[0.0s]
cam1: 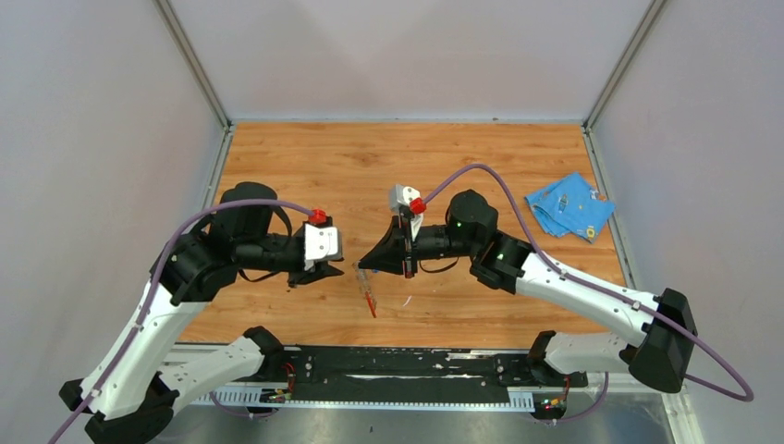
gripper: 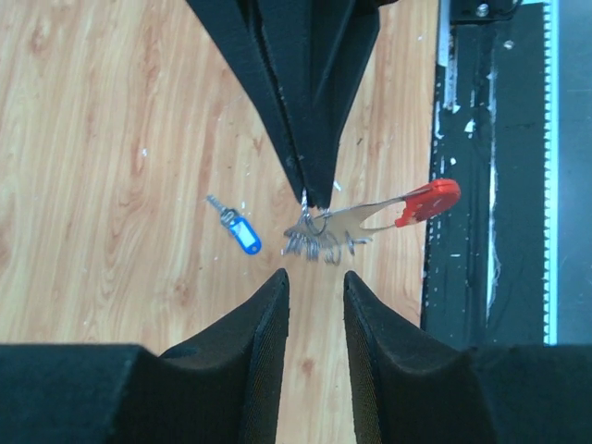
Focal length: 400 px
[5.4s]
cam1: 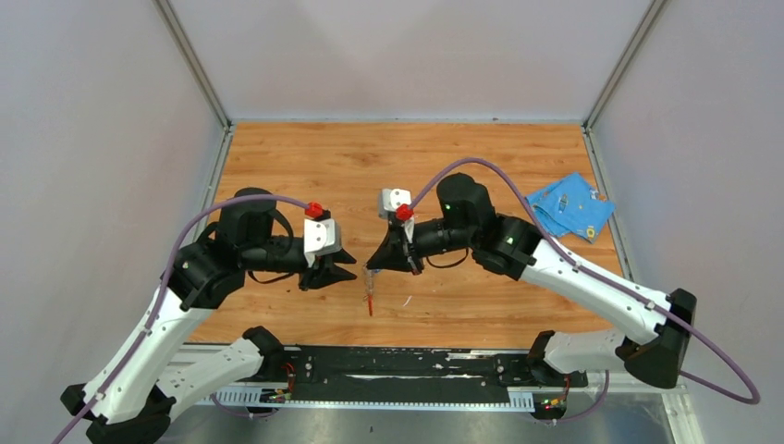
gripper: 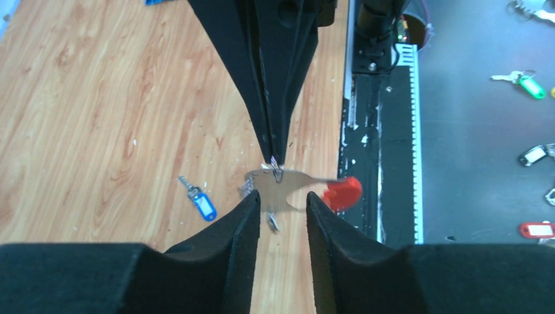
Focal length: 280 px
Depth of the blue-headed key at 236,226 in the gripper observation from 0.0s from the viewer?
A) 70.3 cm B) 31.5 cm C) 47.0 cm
C)
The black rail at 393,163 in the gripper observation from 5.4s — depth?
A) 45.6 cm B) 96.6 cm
A)
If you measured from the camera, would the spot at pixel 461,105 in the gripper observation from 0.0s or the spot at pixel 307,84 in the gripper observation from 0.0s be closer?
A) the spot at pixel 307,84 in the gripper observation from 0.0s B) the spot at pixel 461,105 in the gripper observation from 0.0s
A)
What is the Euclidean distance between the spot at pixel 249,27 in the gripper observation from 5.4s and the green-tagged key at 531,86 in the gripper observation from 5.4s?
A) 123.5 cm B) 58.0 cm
B)
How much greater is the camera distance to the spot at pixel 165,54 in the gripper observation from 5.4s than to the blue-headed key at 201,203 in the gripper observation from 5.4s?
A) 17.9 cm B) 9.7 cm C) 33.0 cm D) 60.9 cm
B)
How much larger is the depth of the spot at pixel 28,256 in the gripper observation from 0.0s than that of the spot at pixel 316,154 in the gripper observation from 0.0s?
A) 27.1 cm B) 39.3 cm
B)
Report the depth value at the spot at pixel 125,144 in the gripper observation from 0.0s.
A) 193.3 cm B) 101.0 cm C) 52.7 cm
C)
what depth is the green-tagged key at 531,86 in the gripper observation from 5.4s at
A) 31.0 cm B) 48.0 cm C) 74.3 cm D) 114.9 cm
B)
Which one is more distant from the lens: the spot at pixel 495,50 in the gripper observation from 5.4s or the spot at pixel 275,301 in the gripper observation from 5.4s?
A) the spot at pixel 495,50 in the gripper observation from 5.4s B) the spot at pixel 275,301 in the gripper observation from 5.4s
A)
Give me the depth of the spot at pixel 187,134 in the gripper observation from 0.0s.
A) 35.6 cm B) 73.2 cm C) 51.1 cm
C)
